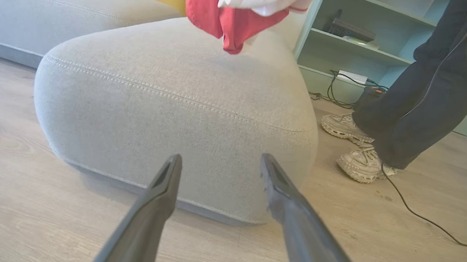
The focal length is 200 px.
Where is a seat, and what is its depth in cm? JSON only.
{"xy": [163, 117], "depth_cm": 33.0}
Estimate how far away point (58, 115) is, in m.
0.354
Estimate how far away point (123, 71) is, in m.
0.329
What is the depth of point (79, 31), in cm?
70.3
